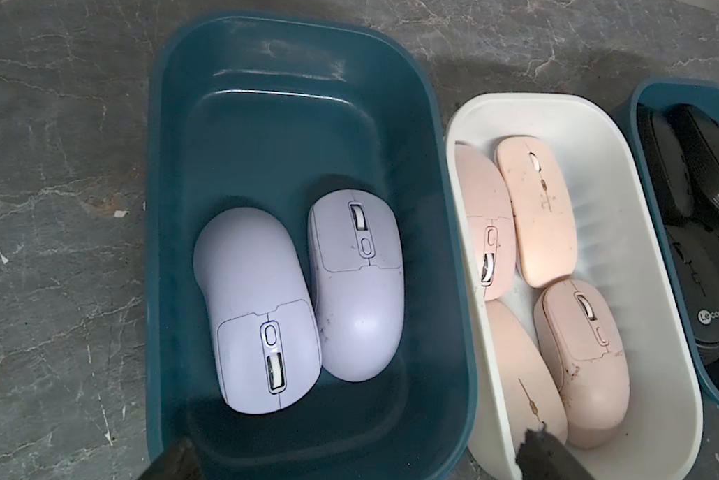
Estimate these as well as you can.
the teal plastic box seen at column 292, row 107 left/right from fingers ... 5 cm to the left
tool tip to the teal plastic box seen at column 292, row 107 along axis ... 26 cm
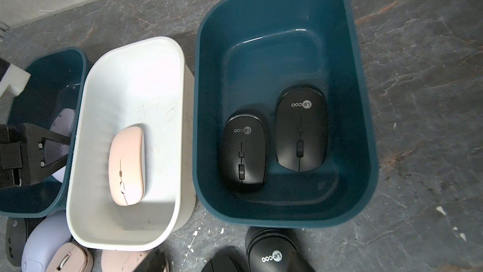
the matte black ribbed-sided mouse seen at column 243, row 137 left/right from fingers ... 2 cm to the right
tool tip to the matte black ribbed-sided mouse seen at column 243, row 137 along axis ... 15 cm
